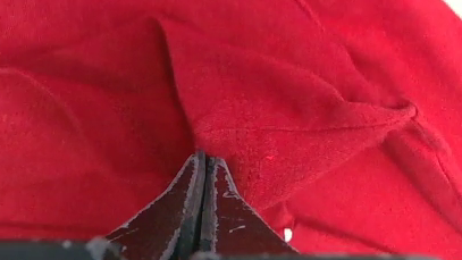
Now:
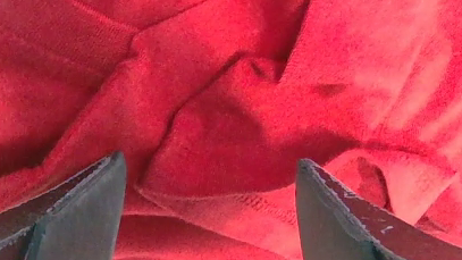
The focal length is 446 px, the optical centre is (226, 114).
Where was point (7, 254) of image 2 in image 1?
on the gripper
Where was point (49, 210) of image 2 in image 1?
on the gripper
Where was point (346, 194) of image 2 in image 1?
on the gripper
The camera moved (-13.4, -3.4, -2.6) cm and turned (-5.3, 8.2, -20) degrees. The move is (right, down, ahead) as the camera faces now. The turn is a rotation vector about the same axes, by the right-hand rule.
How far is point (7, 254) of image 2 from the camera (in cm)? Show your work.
Same point in image 1: it moves with the camera, so can't triangulate
Depth ≈ 7.2 cm
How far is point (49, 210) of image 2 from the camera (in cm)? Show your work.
Same point in image 1: it moves with the camera, so can't triangulate
Depth ≈ 9.5 cm
